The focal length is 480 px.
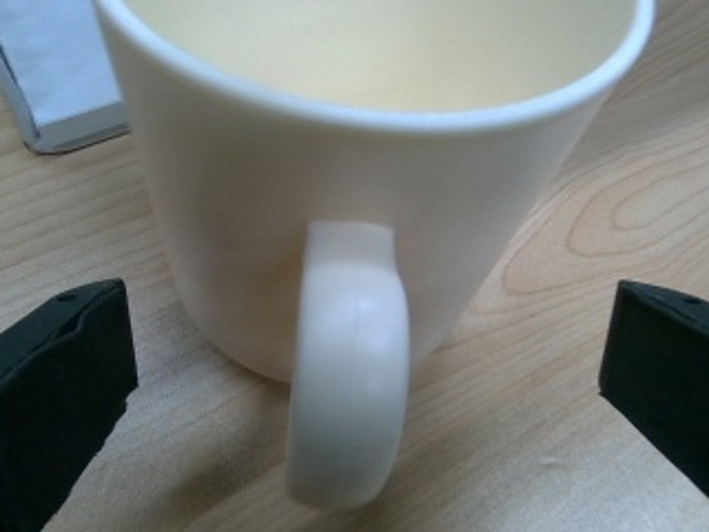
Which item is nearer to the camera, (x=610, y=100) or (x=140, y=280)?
(x=140, y=280)

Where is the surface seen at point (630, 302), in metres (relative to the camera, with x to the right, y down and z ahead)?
(0.046, 0.006, 0.083)

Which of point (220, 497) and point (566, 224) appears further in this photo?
point (566, 224)

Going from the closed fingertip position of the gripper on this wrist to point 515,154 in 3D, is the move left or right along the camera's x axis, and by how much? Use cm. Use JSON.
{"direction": "right", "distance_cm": 1.9}

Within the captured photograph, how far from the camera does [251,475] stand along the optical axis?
11.4 cm

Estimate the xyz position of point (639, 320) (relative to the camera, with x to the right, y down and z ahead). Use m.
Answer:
(0.046, 0.009, 0.082)

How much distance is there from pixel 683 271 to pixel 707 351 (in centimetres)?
11.3

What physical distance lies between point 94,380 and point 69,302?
1.3 cm

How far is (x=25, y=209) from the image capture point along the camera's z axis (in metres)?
0.140

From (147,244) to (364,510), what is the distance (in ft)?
0.312

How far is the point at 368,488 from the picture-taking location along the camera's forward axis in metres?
0.064

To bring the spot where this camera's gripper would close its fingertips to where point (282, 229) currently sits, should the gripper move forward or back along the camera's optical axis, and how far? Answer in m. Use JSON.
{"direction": "back", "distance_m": 0.045}

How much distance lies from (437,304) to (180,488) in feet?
0.242

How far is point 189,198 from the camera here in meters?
0.071

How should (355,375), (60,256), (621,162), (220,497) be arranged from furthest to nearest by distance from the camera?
(621,162) > (60,256) > (220,497) > (355,375)

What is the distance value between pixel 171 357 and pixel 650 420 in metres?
0.106

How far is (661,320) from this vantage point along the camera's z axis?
0.078 meters

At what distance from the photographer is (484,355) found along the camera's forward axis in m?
0.140

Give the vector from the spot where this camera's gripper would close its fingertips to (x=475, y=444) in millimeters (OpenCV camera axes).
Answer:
(30, 38, 13)

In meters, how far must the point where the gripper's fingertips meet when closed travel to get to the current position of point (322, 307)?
0.057

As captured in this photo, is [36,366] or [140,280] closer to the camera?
[36,366]

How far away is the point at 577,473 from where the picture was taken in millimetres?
127

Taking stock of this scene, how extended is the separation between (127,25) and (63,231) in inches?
4.21

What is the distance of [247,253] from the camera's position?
0.250ft

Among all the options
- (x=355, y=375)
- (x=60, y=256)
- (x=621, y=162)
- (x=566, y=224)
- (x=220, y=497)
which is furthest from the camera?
(x=621, y=162)

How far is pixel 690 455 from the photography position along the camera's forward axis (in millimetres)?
75

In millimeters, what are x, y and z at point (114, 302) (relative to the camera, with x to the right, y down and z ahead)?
(-40, 6, 78)
